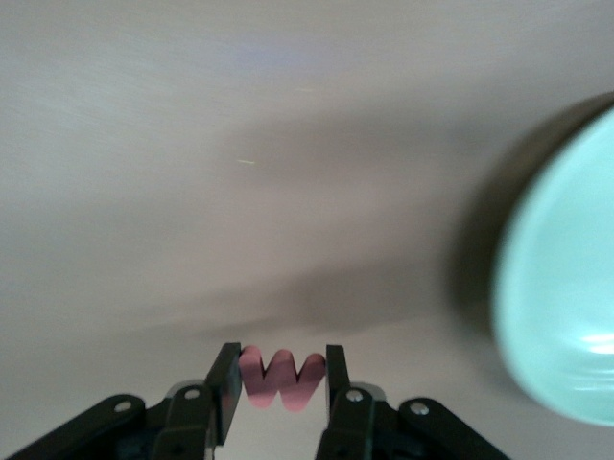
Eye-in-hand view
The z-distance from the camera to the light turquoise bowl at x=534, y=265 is 8.0 in.
